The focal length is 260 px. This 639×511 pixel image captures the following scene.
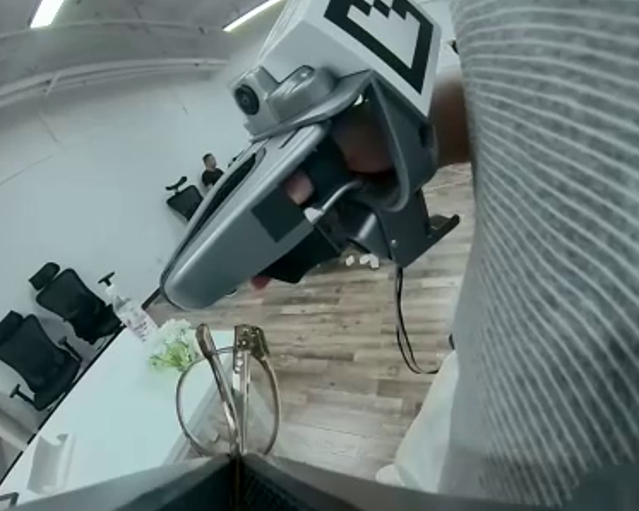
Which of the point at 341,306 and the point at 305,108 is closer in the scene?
the point at 305,108

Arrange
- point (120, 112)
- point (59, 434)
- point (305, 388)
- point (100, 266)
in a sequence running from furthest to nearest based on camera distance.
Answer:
1. point (120, 112)
2. point (100, 266)
3. point (305, 388)
4. point (59, 434)

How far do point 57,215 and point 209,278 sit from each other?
303.3cm

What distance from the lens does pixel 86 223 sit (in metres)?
2.074

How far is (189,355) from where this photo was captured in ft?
1.603

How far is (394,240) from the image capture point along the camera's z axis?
0.578 feet

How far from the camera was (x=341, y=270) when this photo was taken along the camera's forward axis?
2054 mm

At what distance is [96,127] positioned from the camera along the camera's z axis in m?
2.349

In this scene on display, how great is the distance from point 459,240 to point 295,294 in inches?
50.86

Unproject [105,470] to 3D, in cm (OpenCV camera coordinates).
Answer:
(-39.9, 41.5, 26.9)

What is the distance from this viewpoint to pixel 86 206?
6.915ft

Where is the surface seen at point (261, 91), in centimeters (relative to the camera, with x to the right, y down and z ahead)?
(-2.8, -9.8, 14.8)

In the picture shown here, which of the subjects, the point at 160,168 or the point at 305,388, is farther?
the point at 160,168

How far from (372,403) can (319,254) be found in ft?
3.603

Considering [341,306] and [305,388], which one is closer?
[305,388]

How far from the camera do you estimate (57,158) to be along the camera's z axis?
186.5 centimetres

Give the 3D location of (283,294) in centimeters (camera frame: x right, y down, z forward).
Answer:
(-26.7, 29.0, 197.7)

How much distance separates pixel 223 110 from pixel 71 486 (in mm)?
5745

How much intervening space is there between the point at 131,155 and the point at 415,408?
149.48 inches

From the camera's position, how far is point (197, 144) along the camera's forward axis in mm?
3912

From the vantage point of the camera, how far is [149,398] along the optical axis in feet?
1.421

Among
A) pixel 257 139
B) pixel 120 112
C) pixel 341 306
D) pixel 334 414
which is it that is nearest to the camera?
pixel 257 139

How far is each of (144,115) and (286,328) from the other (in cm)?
358.0
